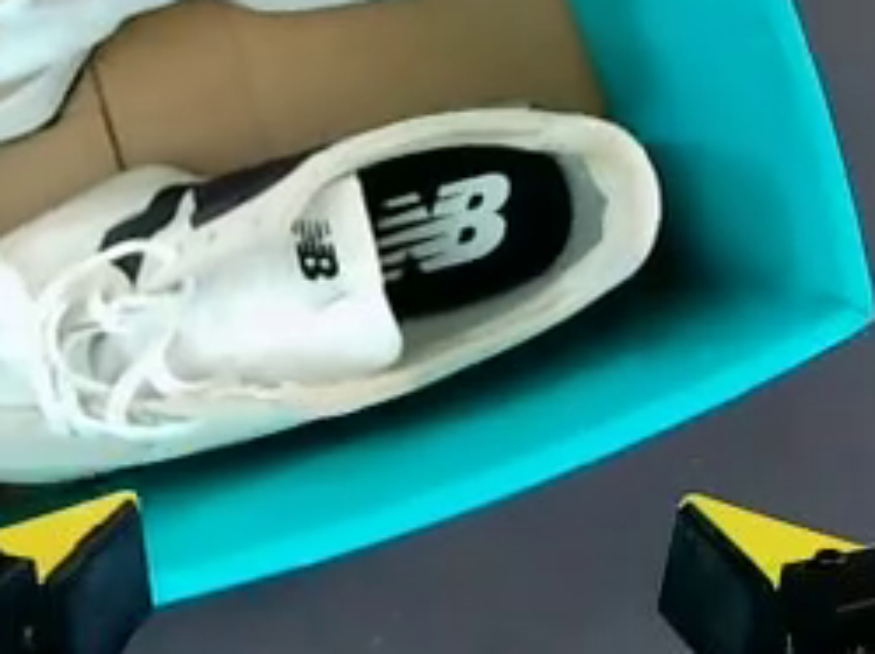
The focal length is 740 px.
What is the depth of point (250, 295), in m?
0.205
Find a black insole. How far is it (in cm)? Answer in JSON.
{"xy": [474, 218], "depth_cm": 26.4}
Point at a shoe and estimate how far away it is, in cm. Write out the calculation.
Pixel: (176, 316)
Edges: (249, 170), (312, 421)
Span in the image = √((312 − 249)² + (421 − 170)²) = 259 px
Actual span ≈ 7.7 cm
Distance from the camera = focal length × actual span / span in the image = 740 × 7.7 / 259 = 22.0 cm
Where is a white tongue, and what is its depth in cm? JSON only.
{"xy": [295, 309], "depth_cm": 20.1}
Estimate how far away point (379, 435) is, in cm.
24.0
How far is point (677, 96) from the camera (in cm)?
25.4
